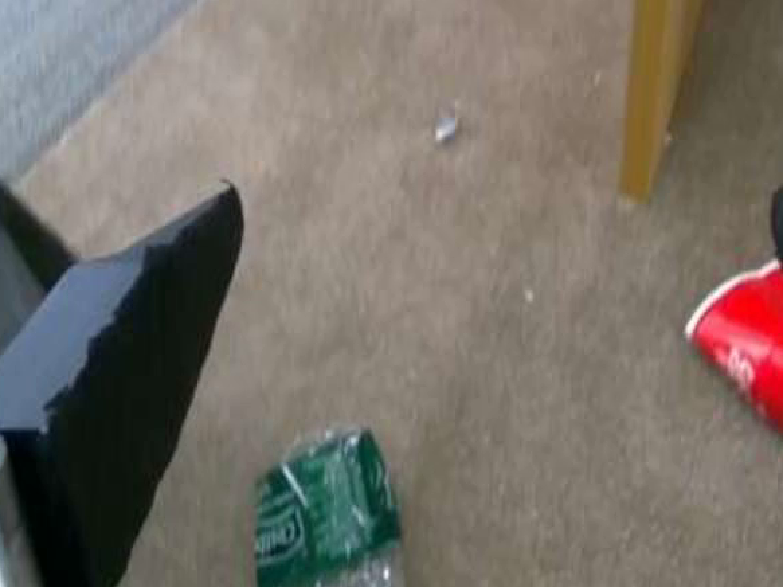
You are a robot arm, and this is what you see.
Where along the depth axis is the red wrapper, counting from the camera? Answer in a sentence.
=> The red wrapper sits about 40.7 cm away.
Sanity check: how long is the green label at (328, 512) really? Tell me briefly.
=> About 8.1 cm, I think.
